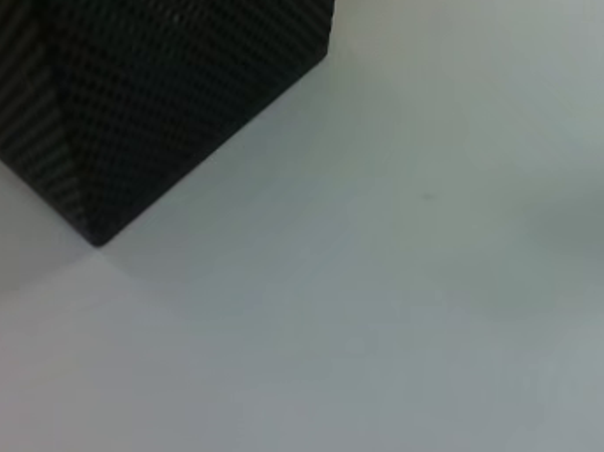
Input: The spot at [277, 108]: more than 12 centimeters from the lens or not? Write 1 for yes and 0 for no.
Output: 1
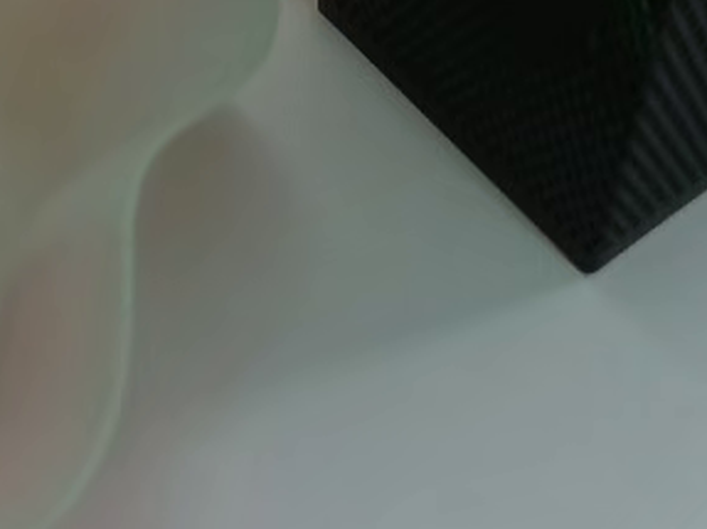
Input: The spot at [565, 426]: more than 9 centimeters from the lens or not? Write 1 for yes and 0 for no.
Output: 1
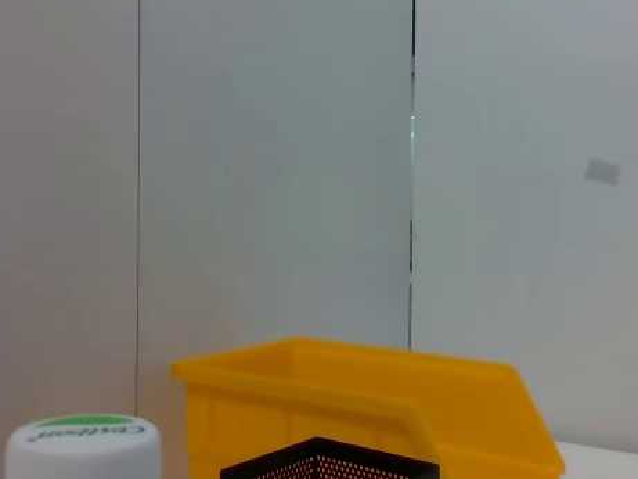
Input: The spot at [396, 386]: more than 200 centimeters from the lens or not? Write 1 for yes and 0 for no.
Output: 0
